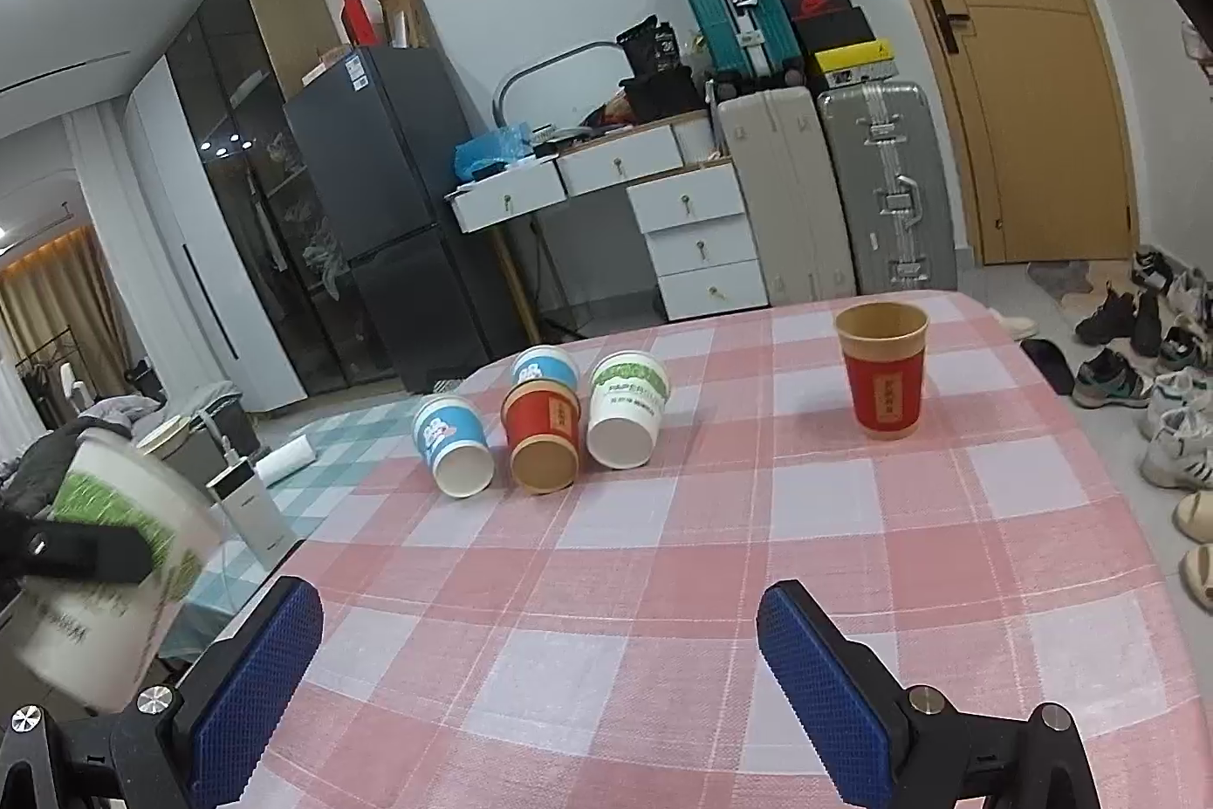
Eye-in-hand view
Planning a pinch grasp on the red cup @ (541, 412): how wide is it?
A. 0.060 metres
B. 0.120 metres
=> A
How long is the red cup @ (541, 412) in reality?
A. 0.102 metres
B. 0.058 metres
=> A
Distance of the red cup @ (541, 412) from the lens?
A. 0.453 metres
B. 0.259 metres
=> A
